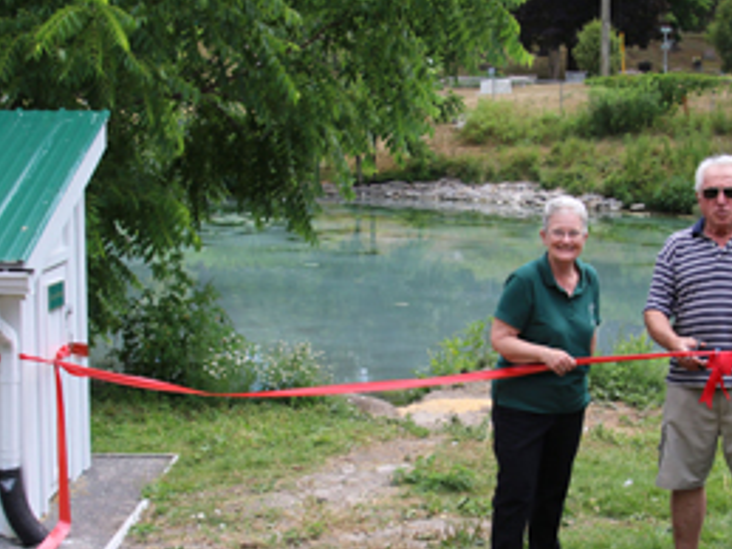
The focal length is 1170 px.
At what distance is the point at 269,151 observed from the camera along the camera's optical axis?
10046 mm

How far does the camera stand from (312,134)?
9.21m

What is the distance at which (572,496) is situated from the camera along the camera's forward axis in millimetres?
6183

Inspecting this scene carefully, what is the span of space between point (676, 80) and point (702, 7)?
1029 inches

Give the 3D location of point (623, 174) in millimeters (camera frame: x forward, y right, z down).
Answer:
(33048, 7294, -2842)

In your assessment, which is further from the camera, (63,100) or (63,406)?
(63,100)

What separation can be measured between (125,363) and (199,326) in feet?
2.40

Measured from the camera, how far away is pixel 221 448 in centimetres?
735

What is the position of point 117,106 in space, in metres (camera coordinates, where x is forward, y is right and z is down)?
(8.28, -1.75, -1.18)

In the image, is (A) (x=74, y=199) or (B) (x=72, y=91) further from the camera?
(B) (x=72, y=91)

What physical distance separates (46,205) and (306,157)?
4.70 m

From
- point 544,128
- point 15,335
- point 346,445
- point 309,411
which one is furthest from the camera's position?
point 544,128

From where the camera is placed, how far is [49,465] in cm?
568

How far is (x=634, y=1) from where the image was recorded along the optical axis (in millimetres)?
53926

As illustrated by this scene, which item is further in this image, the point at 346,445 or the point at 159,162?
the point at 159,162

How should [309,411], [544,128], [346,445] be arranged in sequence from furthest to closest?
[544,128] > [309,411] > [346,445]

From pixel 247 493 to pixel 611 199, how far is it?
90.0 ft

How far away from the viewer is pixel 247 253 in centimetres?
2263

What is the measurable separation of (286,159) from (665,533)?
216 inches

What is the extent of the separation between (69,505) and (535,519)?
2270 mm

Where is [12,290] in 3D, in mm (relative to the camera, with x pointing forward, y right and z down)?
(4816, -1450, 65)

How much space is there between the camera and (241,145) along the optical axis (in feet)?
33.2

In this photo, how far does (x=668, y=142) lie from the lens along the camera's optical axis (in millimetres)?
33639
